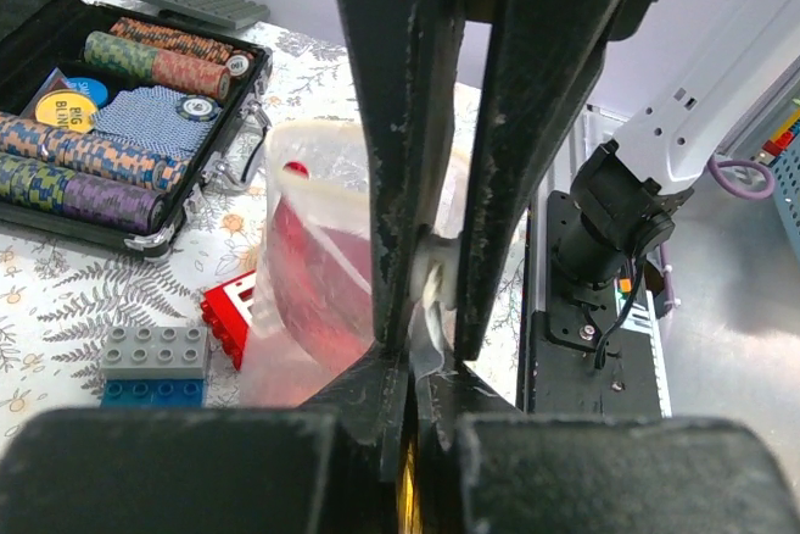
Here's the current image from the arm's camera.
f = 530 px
> If I push the floral-print table cloth near [17, 295] from its left side, will it move away from the centre or toward the centre of the photo?
A: toward the centre
B: away from the centre
A: toward the centre
> If the red building block near [225, 305] were pushed to the right in the image, would it end up nearer the photo's centre?
A: no
B: yes
B: yes
> Dragging the red building block near [225, 305] to the right in the image: toward the centre or away from the centre?
A: toward the centre
B: away from the centre
A: toward the centre
